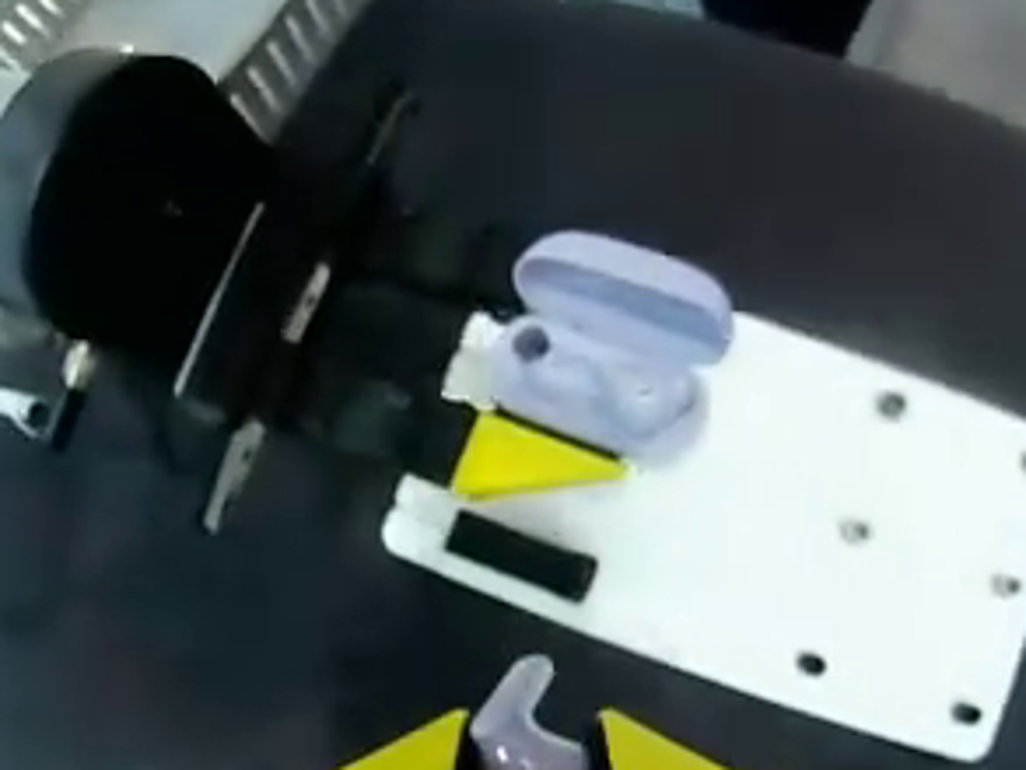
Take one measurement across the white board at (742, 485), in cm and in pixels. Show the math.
Real size ≈ 15.5 cm
Endpoints: (677, 665), (797, 337)
Size in pixels = √((797 - 677)² + (665 - 337)²) = 349 px
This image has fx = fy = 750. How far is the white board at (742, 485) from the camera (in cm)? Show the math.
Depth = focal length × real size / size in pixels = 750 × 15.5 / 349 = 33.3 cm
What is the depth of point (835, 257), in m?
0.334
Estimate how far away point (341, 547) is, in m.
0.336
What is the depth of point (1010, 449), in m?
0.300
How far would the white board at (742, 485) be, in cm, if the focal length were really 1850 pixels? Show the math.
Depth = focal length × real size / size in pixels = 1850 × 15.5 / 349 = 82.2 cm
